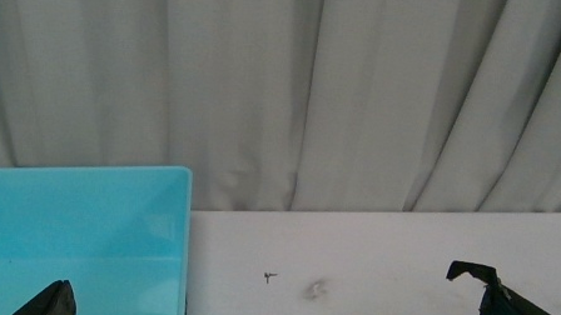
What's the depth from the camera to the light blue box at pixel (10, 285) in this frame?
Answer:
I'd say 46.6 cm.
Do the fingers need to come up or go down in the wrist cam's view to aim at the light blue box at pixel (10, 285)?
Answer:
Down in the wrist-cam view.
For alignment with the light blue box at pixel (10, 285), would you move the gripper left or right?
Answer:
Left, judging by the image.
